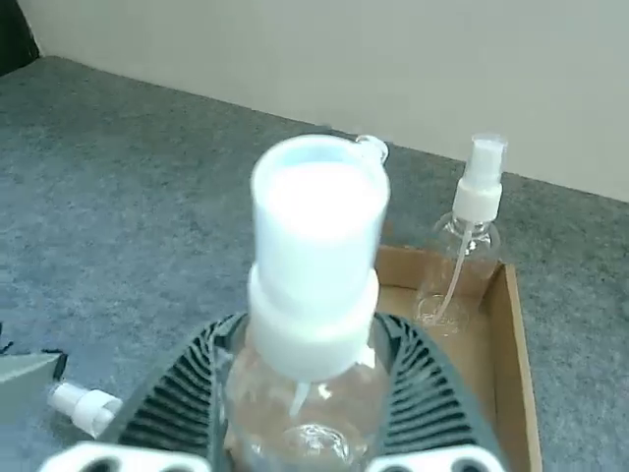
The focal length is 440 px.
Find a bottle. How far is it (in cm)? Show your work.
Pixel: (464, 245)
Edge pixels: (436, 224), (499, 247)
Size in the image = sqrt((499 - 436)^2 + (247 - 224)^2) = 67 px
Actual size: about 3.7 cm
Depth = focal length * actual size / size in the image = 440 * 3.7 / 67 = 24.3 cm
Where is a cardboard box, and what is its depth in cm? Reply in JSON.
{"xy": [487, 353], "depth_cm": 29.8}
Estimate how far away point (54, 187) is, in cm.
43.3
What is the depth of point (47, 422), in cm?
27.2
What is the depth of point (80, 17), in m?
0.57
